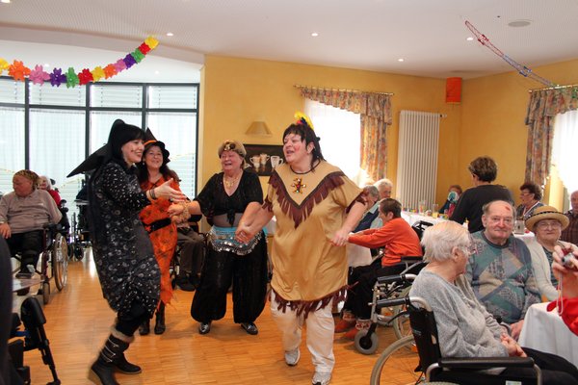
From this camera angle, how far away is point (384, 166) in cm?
795

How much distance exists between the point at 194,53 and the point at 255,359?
469cm

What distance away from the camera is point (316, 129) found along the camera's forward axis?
24.8 ft

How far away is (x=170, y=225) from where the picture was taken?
3.82 meters

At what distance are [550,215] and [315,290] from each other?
1.43 metres

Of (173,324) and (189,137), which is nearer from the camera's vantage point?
(173,324)

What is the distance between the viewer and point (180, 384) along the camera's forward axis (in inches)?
121

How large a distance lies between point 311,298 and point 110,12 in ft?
12.7

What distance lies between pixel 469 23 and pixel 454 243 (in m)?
3.75

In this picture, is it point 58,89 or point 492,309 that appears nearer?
point 492,309

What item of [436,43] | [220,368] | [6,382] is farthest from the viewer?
[436,43]

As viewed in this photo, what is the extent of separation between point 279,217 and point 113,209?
94 centimetres

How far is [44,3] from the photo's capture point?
4.96 metres

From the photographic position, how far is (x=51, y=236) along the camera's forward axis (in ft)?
16.4

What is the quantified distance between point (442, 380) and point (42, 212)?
14.2 feet

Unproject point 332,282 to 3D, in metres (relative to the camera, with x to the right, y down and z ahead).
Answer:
(0.25, 0.52, 2.96)

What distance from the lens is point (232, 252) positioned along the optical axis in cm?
388

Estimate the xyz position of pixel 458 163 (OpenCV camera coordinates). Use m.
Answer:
(2.83, -0.49, 8.55)

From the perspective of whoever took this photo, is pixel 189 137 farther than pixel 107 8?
Yes

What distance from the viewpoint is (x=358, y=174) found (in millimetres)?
7820

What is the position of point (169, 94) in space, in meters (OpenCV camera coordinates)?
(-2.20, -1.79, 9.35)

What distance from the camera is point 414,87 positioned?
8.16 meters

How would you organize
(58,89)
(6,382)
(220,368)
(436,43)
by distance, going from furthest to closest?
(58,89) > (436,43) > (220,368) > (6,382)
